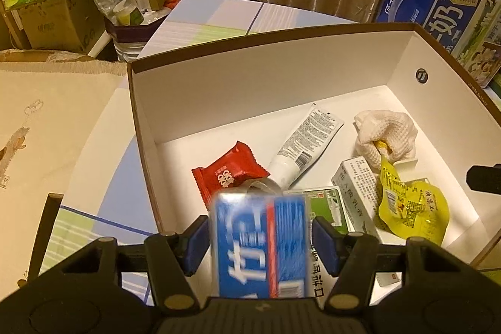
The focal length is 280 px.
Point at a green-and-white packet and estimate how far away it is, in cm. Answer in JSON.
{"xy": [326, 204], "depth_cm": 24.4}
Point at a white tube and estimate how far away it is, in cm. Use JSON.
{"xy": [304, 143], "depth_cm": 30.0}
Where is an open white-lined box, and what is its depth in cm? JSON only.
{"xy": [253, 79], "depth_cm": 27.5}
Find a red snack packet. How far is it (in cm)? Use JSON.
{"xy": [228, 173], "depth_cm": 25.3}
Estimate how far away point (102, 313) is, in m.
0.049
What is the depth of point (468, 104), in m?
0.265
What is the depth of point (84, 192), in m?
0.255
